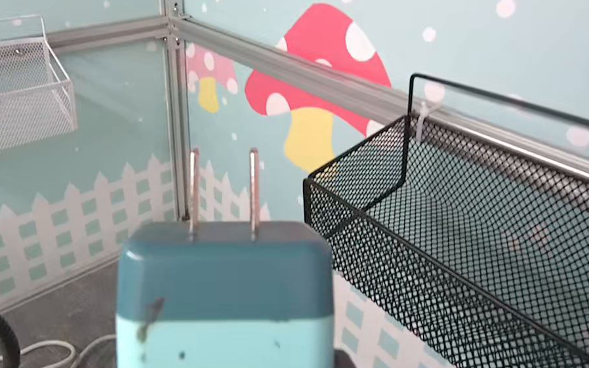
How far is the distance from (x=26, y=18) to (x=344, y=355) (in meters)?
0.75

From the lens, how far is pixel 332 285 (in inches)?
3.44

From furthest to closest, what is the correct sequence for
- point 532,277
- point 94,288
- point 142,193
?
1. point 142,193
2. point 94,288
3. point 532,277

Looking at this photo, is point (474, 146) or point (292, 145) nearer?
point (474, 146)

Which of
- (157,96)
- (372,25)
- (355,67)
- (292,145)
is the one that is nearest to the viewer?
(372,25)

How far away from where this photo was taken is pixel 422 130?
0.47 metres

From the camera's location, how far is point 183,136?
0.92m

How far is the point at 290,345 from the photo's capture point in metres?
0.08

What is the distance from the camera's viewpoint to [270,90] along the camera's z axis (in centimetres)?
68.7

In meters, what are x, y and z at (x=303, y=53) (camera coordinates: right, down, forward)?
(0.009, -0.173, 0.610)

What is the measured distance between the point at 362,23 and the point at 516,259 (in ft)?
0.93

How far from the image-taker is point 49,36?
65.8cm

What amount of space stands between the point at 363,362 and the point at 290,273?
2.253 ft

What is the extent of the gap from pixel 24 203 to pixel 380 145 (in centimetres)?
66.3

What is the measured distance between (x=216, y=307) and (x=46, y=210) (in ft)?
2.80

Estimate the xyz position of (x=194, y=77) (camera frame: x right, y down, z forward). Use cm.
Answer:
(-20.2, -20.0, 84.0)

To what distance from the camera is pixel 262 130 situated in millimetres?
734

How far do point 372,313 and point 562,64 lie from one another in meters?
0.40

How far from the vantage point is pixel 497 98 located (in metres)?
0.43

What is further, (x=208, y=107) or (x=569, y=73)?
(x=208, y=107)

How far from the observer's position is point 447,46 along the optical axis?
0.47 meters

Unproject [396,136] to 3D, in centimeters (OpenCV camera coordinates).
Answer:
(10.1, -4.8, 47.2)

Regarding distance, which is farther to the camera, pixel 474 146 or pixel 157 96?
pixel 157 96
